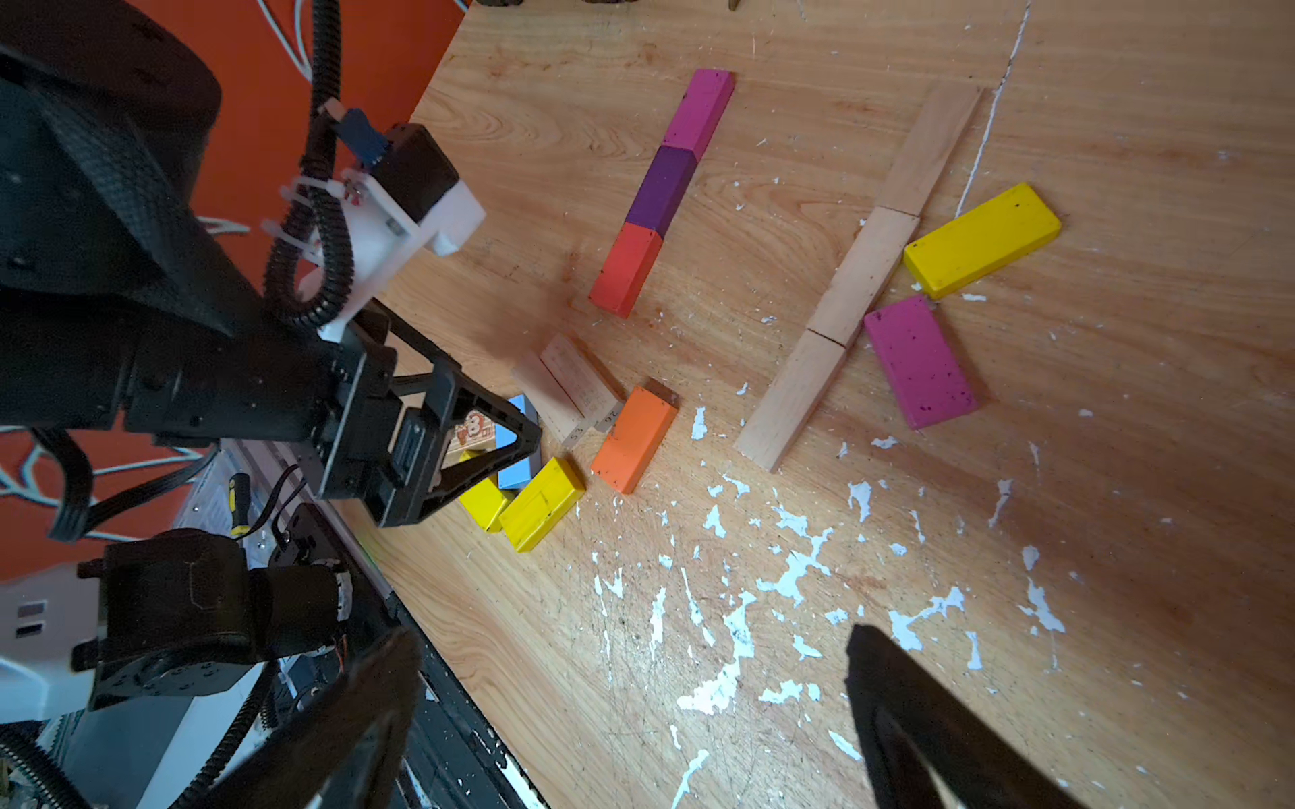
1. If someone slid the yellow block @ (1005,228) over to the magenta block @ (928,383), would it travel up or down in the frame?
down
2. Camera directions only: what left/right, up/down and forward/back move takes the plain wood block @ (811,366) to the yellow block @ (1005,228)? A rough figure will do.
right by 88 millimeters, up by 63 millimeters, back by 24 millimeters
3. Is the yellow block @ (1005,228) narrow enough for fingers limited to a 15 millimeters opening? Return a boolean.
false
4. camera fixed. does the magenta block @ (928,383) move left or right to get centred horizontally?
left
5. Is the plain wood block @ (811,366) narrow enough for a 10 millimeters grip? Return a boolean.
false
